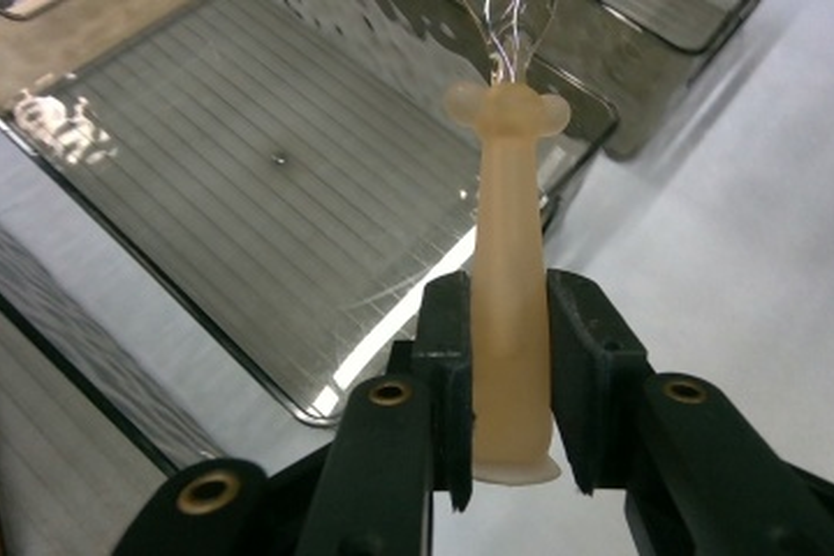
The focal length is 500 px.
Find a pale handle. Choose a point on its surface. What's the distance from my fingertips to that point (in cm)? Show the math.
Where the fingertips would meet: at (508, 311), depth: about 11.4 cm
Pale handle: at (508, 288), depth: about 8.2 cm
Forward = object depth - fingertip depth = 8.2 - 11.4 = -3.2 cm
Right of the fingertips: about -0.3 cm
Down from the fingertips: about -0.6 cm
Straight-line distance = sqrt(forward^2 + right^2 + down^2) = sqrt((-3.2)^2 + (-0.3)^2 + (-0.6)^2) = 3.3 cm
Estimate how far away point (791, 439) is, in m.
0.22
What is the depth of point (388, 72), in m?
0.27
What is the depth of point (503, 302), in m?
0.08
